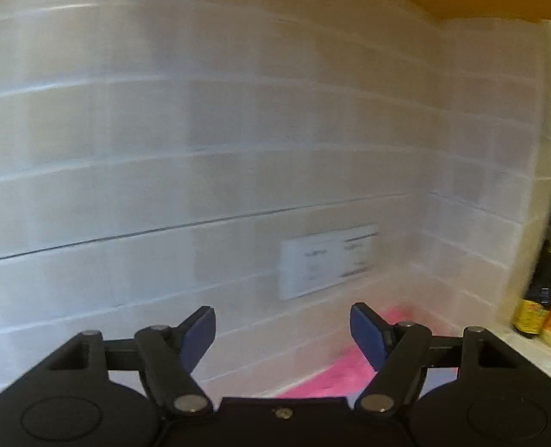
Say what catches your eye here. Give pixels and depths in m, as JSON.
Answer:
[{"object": "tiled wall", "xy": [154, 149], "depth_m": 0.281}, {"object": "double socket plate", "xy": [327, 262], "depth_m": 0.446}]

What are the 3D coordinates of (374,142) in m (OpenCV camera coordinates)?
(0.141, -0.117, 0.431)

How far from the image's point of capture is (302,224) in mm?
404

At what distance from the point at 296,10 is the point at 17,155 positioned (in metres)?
0.329

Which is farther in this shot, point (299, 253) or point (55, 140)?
point (299, 253)

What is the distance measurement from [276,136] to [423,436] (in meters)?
0.333

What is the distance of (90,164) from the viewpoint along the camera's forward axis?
252 mm

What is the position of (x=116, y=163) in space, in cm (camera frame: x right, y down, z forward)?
(-14.7, -5.6, 26.5)

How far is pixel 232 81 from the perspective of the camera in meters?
0.301

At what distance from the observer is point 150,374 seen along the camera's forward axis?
0.223ft

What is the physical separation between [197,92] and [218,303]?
0.240 metres

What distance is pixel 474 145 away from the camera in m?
0.455

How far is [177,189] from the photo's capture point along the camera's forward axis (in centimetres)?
30.6

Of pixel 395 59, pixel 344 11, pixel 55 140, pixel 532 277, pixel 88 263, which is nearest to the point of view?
pixel 55 140

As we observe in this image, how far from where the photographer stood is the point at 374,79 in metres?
0.399

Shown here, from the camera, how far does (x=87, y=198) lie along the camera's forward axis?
0.849 feet

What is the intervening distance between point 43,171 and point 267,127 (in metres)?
0.235

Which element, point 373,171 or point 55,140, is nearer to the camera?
point 55,140
